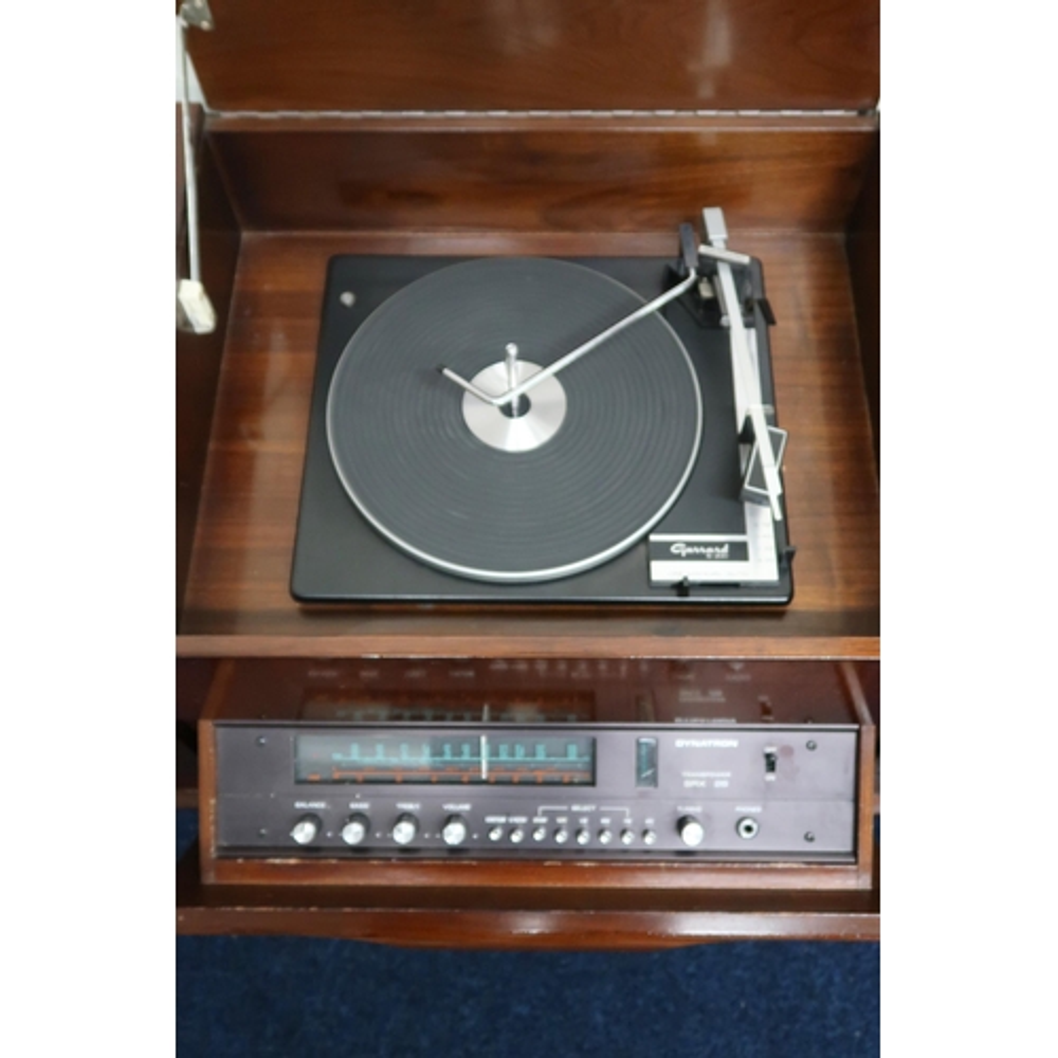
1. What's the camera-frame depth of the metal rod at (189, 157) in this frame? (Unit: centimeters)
Maybe 107 cm.
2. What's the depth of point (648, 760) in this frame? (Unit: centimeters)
Maybe 106 cm.
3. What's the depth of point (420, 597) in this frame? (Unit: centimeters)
Maybe 105 cm.
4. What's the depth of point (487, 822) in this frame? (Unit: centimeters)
Maybe 106 cm.
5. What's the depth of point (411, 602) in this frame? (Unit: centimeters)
Maybe 105 cm.
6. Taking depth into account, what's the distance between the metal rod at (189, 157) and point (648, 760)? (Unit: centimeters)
Looks like 52 cm.
